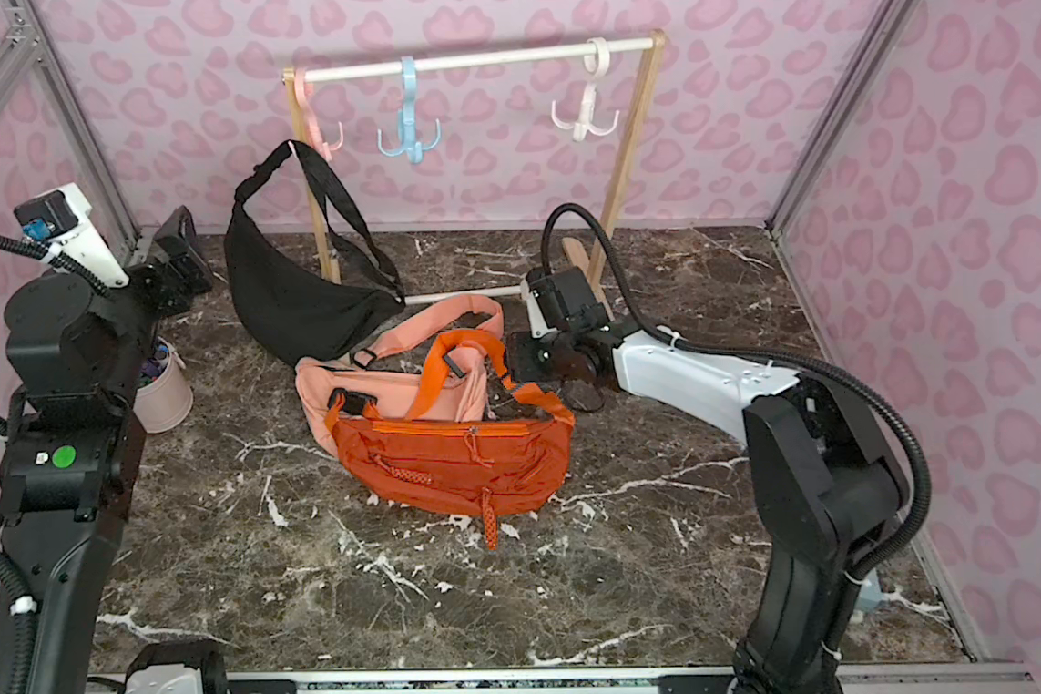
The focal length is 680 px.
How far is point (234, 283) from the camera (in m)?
1.058
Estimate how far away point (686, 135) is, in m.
1.123
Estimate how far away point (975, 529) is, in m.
0.851
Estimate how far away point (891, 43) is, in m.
0.963
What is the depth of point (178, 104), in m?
1.077
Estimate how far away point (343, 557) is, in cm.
86.2
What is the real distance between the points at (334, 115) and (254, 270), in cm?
28.2
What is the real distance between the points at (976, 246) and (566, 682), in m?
0.731
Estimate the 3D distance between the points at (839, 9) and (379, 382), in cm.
84.5
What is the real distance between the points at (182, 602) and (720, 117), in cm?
105.2
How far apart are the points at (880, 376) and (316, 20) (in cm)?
98.9
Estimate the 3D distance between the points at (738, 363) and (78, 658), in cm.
54.2
